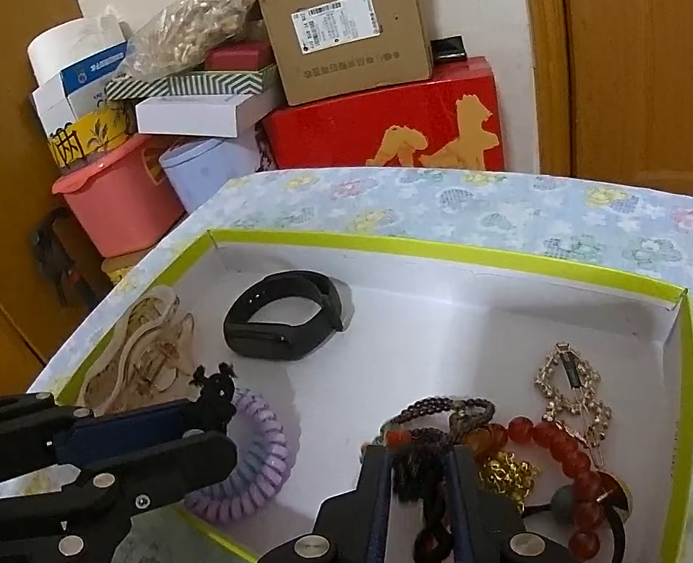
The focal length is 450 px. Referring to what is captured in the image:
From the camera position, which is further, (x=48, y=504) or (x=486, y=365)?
(x=486, y=365)

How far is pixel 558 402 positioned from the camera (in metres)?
0.149

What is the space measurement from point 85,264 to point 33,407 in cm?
82.1

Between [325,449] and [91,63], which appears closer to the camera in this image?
[325,449]

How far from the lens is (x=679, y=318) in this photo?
14.1 centimetres

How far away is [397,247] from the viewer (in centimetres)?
21.7

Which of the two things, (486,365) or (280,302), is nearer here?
(486,365)

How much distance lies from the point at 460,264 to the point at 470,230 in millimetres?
70

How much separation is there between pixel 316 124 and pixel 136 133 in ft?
1.179

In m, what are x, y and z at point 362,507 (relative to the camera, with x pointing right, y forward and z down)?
(0.002, 0.087, 0.048)

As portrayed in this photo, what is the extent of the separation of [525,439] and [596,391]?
37 mm

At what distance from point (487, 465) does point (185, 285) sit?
0.711 ft

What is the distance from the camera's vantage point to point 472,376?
0.581 ft

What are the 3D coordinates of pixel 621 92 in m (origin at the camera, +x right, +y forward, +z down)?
(0.497, 0.677, -0.385)

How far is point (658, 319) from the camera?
0.152 meters

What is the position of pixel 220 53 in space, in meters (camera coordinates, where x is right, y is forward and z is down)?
(-0.218, 0.647, -0.379)

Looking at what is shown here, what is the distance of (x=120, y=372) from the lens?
7.63 inches

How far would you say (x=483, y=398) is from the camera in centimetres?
16.6

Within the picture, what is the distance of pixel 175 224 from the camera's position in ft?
2.832

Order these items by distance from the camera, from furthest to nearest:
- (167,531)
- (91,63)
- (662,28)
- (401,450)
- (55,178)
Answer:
1. (55,178)
2. (91,63)
3. (662,28)
4. (167,531)
5. (401,450)

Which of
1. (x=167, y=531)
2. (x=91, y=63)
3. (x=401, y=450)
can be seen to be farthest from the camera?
(x=91, y=63)

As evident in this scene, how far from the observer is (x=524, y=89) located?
77.0 centimetres

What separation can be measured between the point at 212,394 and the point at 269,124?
2.188ft
